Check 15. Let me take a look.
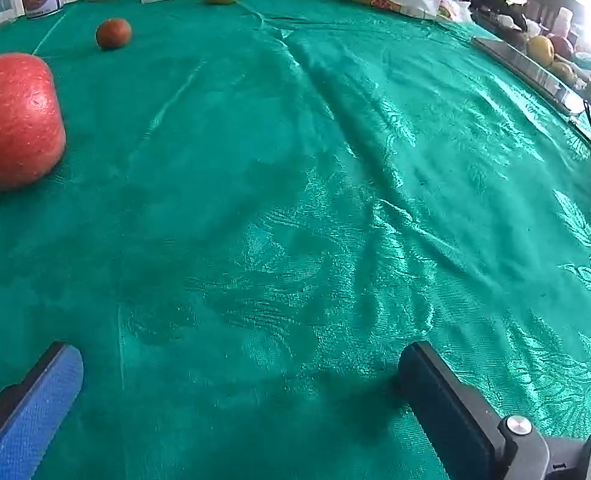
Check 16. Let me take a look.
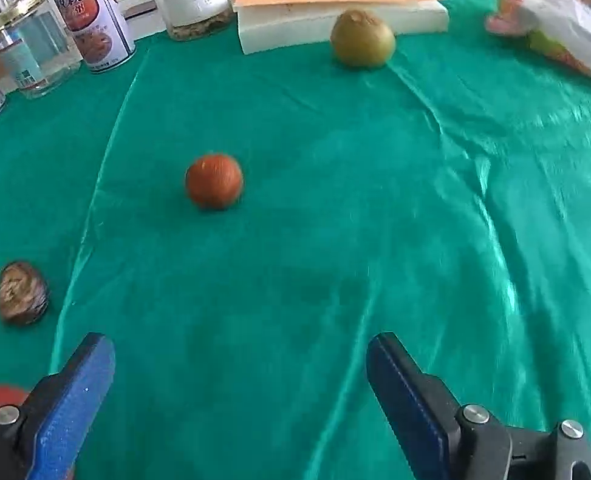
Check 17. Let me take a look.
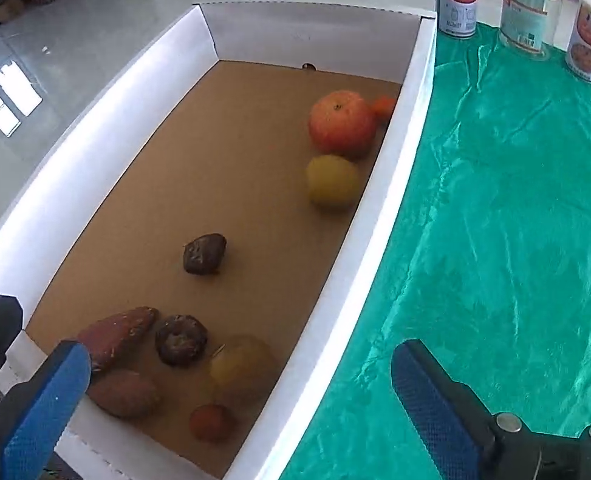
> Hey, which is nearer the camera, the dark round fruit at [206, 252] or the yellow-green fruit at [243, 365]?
The yellow-green fruit
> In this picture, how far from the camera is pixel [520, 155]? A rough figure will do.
324 millimeters
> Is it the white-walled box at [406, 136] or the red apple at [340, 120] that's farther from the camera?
The red apple
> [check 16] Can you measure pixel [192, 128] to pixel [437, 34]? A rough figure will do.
245 millimeters
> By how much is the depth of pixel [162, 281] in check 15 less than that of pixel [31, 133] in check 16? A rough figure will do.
174 millimeters
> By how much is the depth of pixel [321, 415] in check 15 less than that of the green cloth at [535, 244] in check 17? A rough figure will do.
177 millimeters
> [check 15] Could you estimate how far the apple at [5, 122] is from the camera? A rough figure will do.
109 millimeters
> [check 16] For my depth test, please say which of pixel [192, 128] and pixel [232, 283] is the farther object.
Pixel [192, 128]
